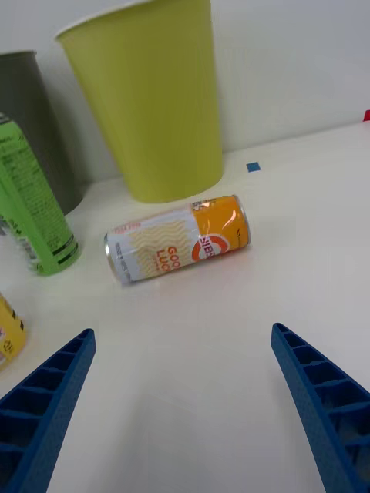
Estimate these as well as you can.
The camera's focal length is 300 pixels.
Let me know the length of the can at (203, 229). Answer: 5.1 inches
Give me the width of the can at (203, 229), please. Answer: 2.2 inches
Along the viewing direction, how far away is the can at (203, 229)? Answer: 10.9 inches
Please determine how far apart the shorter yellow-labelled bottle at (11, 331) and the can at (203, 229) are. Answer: 7.2 inches
